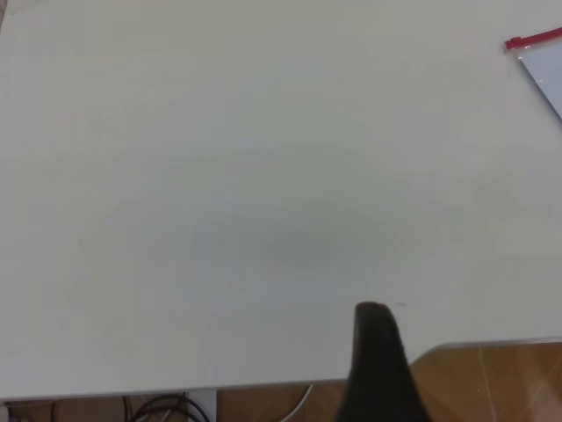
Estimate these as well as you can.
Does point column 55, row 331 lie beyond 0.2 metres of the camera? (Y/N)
Y.
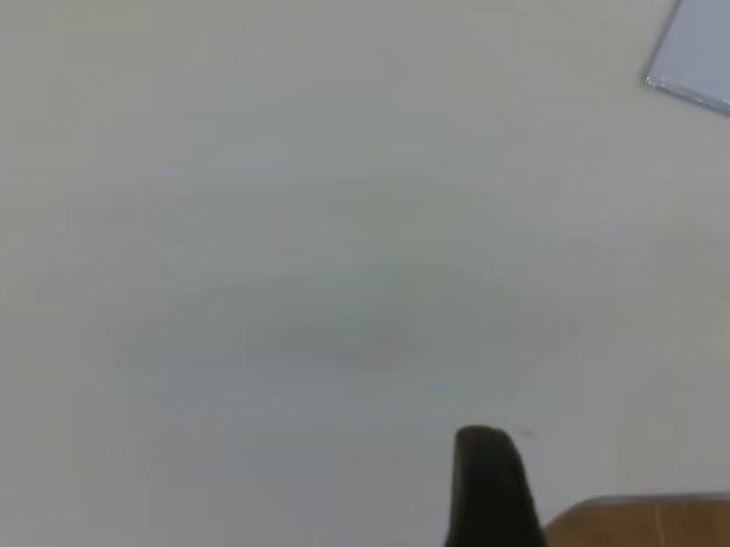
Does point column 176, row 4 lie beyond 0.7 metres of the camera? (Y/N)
N.
